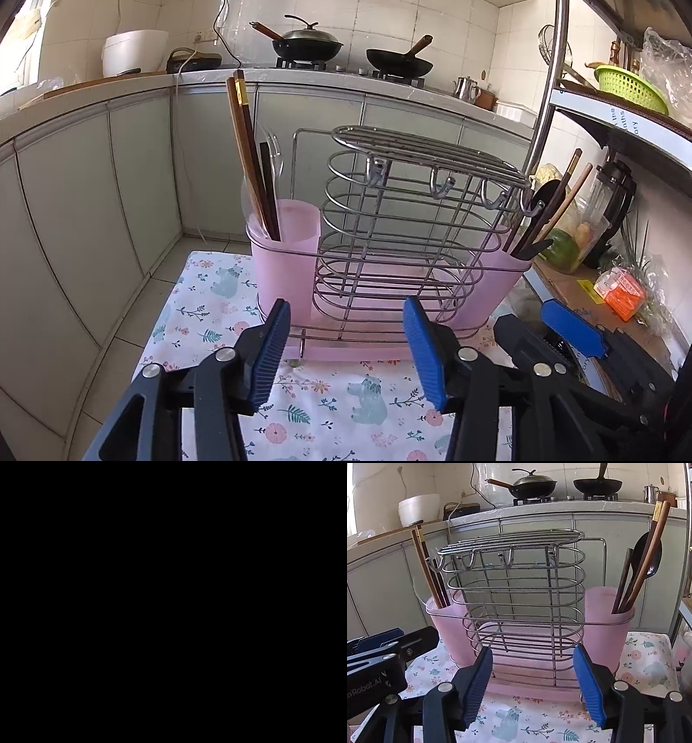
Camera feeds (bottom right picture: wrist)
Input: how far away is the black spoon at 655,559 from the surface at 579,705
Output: 232 mm
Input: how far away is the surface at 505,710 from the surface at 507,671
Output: 63 mm
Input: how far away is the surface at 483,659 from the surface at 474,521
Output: 1073 mm
